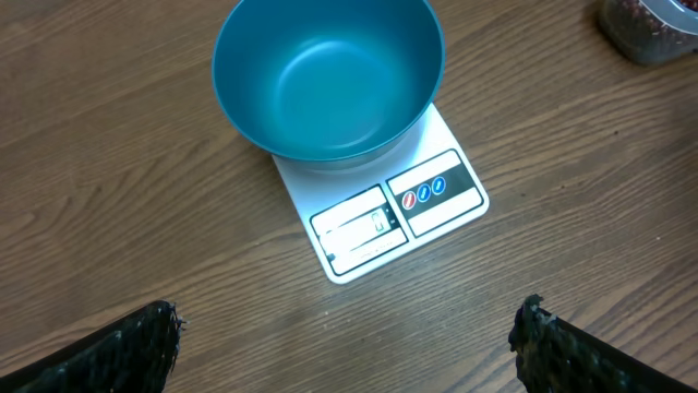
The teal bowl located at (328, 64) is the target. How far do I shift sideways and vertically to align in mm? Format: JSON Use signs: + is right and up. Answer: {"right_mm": -19, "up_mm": 39}
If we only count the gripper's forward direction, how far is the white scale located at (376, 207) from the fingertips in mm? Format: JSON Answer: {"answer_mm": 196}
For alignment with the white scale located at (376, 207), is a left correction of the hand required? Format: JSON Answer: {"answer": false}
